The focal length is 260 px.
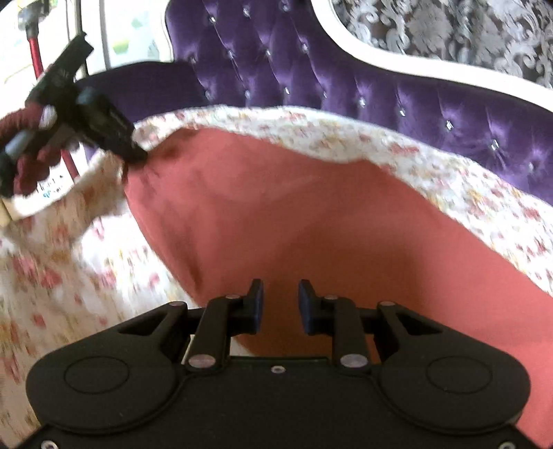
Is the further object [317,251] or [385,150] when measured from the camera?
[385,150]

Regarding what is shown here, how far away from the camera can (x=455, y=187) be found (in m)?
0.298

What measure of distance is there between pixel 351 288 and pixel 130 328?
0.149 m

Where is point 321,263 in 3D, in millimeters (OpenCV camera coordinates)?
(33, 29, 198)

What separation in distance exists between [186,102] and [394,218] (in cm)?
60.8

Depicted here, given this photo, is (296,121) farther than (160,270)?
Yes

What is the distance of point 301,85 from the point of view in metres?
0.552

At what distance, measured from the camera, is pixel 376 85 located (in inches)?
18.13

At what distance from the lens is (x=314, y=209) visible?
0.811ft

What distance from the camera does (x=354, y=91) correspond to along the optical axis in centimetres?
49.6

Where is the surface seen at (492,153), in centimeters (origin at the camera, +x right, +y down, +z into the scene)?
(38.6, -13.2, 33.4)

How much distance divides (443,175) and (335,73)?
1.133ft

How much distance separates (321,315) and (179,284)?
0.491 ft

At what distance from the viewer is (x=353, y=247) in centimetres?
20.8

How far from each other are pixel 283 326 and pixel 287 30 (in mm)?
644

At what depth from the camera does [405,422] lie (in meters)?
0.035

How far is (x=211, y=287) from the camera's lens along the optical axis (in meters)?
0.189

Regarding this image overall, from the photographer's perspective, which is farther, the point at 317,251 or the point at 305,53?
the point at 305,53

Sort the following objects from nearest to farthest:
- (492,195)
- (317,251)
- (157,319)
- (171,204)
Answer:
1. (157,319)
2. (317,251)
3. (171,204)
4. (492,195)

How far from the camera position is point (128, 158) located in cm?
28.1

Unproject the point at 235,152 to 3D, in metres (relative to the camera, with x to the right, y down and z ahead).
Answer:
(-0.060, -0.100, 0.336)

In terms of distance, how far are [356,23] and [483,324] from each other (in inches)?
25.06

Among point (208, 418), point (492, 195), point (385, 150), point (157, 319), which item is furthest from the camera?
point (385, 150)
